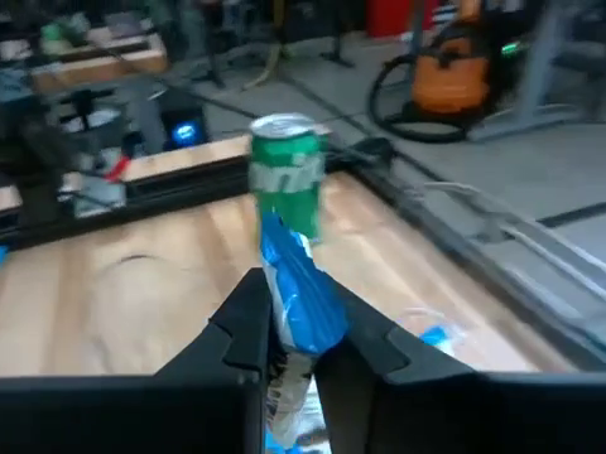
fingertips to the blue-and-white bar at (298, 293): 1.1 in
